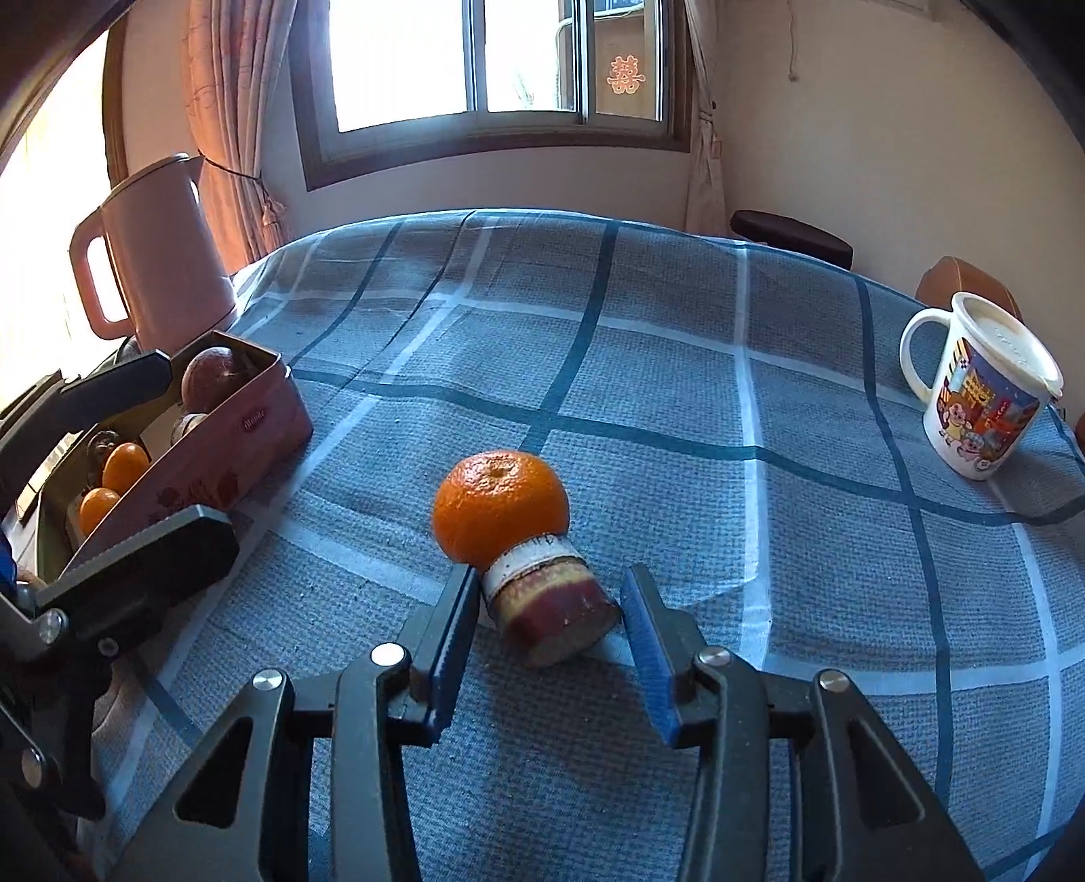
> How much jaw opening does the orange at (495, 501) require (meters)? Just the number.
0.045
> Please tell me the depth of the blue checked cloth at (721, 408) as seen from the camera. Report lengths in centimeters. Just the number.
20.8
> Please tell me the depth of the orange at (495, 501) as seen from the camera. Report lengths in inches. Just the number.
5.0
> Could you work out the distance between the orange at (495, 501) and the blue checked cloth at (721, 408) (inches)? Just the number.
5.6
